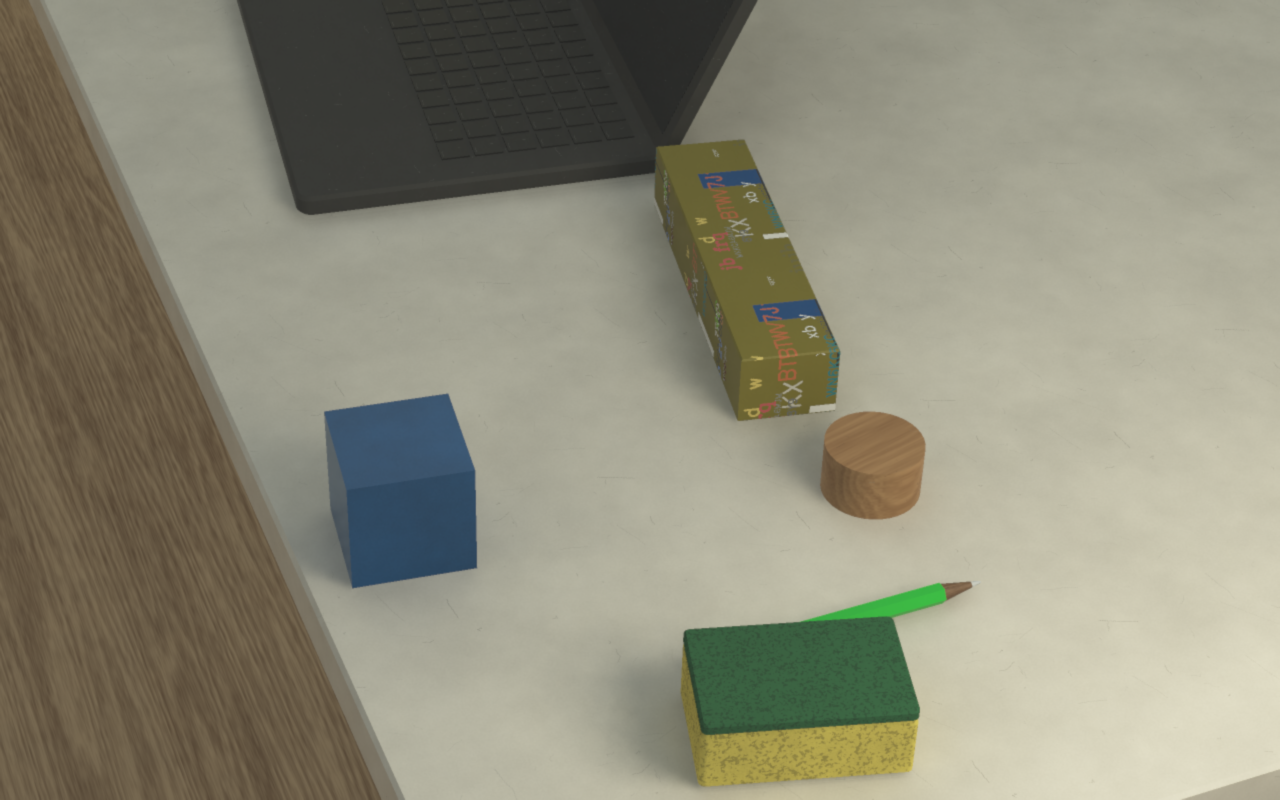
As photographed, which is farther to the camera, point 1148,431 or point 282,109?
point 282,109

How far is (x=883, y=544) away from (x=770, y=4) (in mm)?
517

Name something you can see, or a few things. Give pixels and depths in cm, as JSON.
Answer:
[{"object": "cylinder", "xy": [872, 465], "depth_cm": 114.7}, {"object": "cube", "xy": [401, 490], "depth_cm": 108.5}]

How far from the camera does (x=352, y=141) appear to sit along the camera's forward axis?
1.389 meters

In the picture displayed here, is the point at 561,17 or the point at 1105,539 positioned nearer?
the point at 1105,539

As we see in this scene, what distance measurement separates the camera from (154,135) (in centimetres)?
141.2

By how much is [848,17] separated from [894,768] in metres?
0.650

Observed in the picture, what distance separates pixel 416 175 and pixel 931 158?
29.4 centimetres

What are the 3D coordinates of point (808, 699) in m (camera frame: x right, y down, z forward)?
(0.069, 0.122, 1.010)

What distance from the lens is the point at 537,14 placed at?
1.511 meters

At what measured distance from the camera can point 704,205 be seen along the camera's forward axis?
129.9cm

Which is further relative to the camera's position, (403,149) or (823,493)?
(403,149)

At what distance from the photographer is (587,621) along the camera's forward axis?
1098mm

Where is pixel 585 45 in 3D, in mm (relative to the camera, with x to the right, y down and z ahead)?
(-33, -212, 1480)

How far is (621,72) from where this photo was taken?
1452 millimetres

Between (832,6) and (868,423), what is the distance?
1.512 feet

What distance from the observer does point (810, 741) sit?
100.9 cm

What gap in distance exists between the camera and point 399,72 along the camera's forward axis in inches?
57.13
